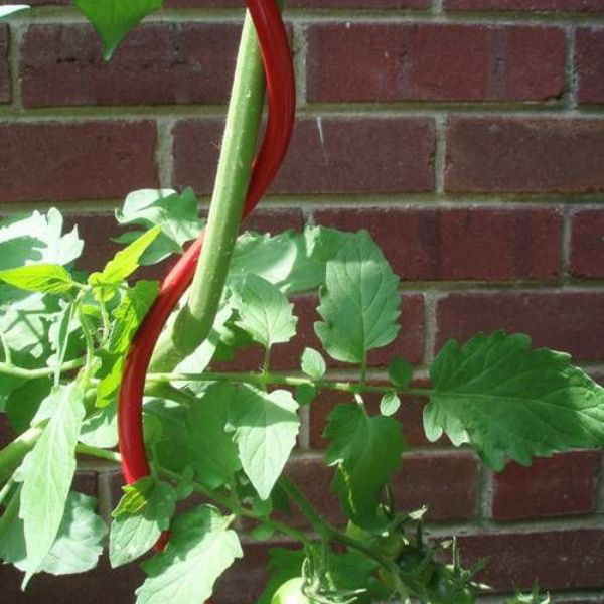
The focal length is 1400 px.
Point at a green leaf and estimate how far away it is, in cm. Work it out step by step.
Location: (49, 475)
Edge pixels: (25, 584), (71, 383)
Apparent size = sqrt((71 - 25)**2 + (584 - 383)**2) = 206 px
Real size ~ 10.2 cm
Depth = focal length * real size / apparent size = 1400 * 10.2 / 206 = 69.3 cm
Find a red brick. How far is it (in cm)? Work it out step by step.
Location: (324, 160)
Edge pixels: (175, 154), (431, 156)
Apparent size = sqrt((431 - 175)**2 + (156 - 154)**2) = 256 px
Real size ~ 21.6 cm
Depth = focal length * real size / apparent size = 1400 * 21.6 / 256 = 118.1 cm
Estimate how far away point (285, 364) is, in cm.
120.9
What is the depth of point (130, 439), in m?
0.74
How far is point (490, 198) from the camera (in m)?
1.21
